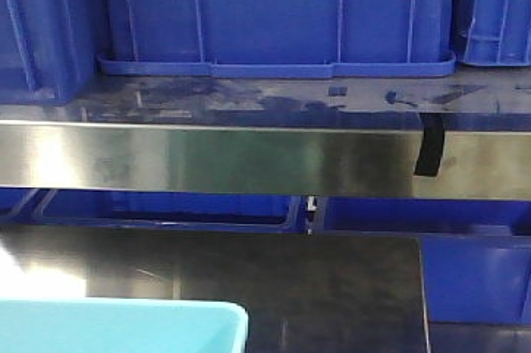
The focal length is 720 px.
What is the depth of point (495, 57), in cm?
70.1
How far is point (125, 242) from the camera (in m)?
0.63
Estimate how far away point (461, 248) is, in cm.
108.7
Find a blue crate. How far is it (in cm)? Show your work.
Position in the image: (197, 10)
Edge pixels: (109, 11), (451, 11)
Apparent size = 451 - 109 = 342 px
Physical size ~ 32.7 cm
Distance = focal length * physical size / apparent size = 720 * 32.7 / 342 = 68.8 cm
